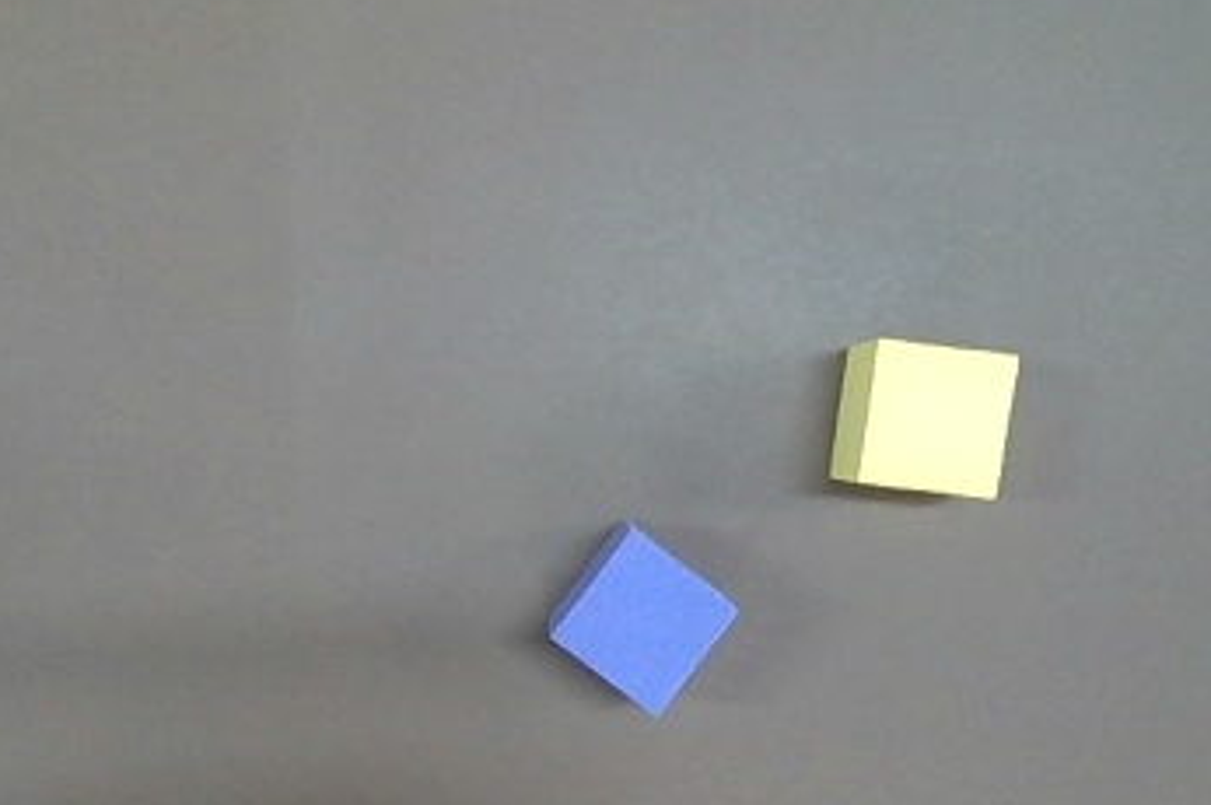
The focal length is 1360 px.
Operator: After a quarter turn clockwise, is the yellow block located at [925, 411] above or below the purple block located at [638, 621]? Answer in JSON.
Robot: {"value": "below"}
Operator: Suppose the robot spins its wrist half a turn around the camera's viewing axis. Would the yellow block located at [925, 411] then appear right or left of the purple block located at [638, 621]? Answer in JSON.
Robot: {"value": "left"}
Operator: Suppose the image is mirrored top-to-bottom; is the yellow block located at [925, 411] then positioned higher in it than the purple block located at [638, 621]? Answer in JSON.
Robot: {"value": "no"}
